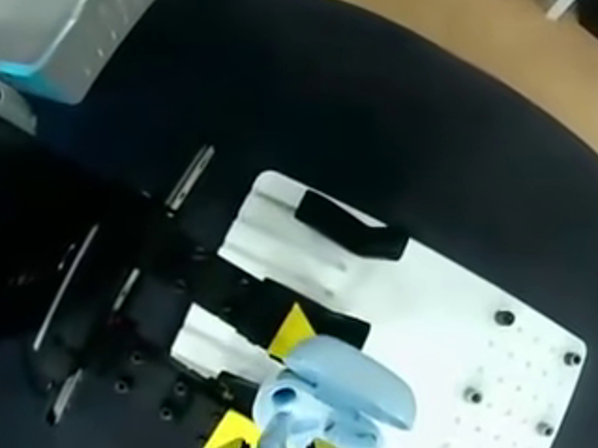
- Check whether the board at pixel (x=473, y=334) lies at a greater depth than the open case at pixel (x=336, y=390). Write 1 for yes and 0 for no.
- 1
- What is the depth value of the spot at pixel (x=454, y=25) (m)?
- Around 1.276 metres.
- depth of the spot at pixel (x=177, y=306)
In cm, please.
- Somewhere near 24.5 centimetres.
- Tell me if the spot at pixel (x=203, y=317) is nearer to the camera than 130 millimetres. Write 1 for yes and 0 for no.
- 0
